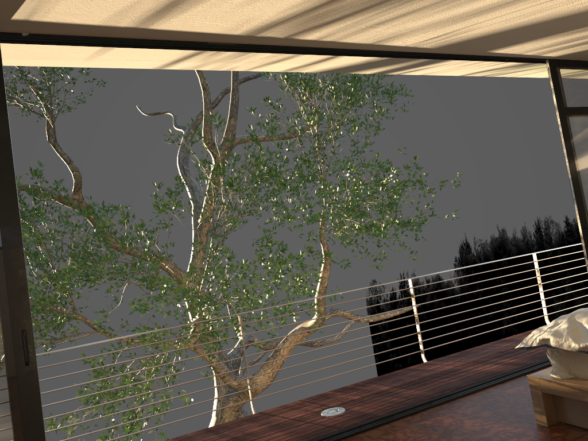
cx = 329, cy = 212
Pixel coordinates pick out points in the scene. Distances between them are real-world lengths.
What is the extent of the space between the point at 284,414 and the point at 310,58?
8.57ft

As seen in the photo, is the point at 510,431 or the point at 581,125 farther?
the point at 581,125

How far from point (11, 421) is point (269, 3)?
234 centimetres

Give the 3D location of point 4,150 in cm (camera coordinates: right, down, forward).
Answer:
(-160, -31, 251)

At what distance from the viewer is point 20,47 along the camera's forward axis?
288 cm

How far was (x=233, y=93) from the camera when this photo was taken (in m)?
11.4

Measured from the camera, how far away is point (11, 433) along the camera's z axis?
7.77ft

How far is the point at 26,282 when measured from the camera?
2473 millimetres

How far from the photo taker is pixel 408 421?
320cm

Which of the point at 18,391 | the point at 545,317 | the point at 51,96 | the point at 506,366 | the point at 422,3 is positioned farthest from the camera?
the point at 51,96

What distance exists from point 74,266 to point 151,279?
1.31 m

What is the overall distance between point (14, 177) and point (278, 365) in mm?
9026

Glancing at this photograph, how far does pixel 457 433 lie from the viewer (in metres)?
2.90

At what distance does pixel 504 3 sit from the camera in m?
2.80

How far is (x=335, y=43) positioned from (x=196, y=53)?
2.97 feet

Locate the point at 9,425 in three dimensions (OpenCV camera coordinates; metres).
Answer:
(-1.50, 0.99, 2.37)

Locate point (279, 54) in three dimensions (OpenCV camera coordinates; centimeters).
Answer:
(-34, -109, 349)

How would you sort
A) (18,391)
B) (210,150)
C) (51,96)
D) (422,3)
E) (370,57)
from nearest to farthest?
(18,391) < (422,3) < (370,57) < (51,96) < (210,150)

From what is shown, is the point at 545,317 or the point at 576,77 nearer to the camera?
the point at 576,77

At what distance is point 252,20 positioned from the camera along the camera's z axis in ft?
8.92

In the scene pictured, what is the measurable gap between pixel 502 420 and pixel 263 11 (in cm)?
265

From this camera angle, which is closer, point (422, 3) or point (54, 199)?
point (422, 3)

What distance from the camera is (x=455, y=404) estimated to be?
133 inches
